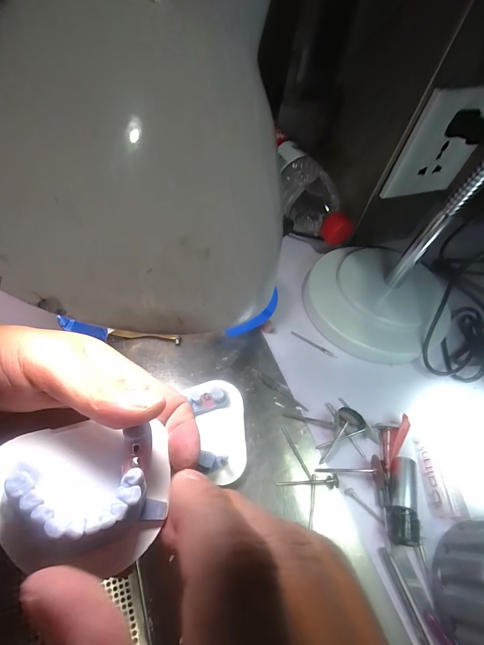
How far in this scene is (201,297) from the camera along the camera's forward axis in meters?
0.087

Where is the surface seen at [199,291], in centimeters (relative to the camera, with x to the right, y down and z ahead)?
(-1.3, -0.7, 8.6)

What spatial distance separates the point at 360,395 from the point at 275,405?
8.2 centimetres

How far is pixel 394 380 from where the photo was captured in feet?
0.933

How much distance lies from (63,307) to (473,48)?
0.782 meters

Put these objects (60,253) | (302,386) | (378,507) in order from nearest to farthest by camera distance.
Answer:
(60,253) → (378,507) → (302,386)

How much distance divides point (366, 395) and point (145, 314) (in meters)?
0.247

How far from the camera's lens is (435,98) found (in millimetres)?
284

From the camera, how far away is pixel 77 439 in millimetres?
129

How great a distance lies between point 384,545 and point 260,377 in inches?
5.99

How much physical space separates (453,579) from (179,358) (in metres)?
0.247

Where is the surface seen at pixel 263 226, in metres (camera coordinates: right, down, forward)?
(0.008, -0.037, 0.131)

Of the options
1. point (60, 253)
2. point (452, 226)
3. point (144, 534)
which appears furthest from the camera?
point (452, 226)

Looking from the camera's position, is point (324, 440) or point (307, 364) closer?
point (324, 440)

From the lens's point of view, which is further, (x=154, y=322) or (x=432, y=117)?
(x=432, y=117)

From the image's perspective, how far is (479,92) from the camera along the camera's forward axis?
29.3 centimetres

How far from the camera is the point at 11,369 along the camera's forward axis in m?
0.113

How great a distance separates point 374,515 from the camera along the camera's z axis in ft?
0.664

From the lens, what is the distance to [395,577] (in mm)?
178

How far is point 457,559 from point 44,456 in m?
0.252

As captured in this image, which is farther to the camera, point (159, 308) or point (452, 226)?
point (452, 226)

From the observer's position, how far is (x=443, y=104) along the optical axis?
0.290 meters

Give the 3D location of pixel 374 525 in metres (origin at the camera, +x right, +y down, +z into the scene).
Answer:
(0.096, 0.150, 0.198)
